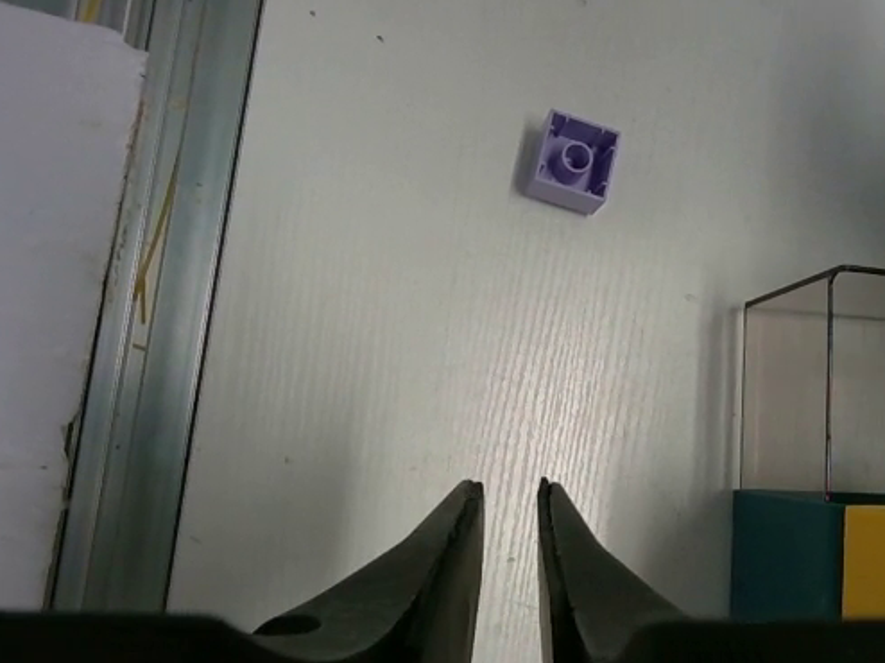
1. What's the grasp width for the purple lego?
0.032 metres
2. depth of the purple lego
0.296 metres
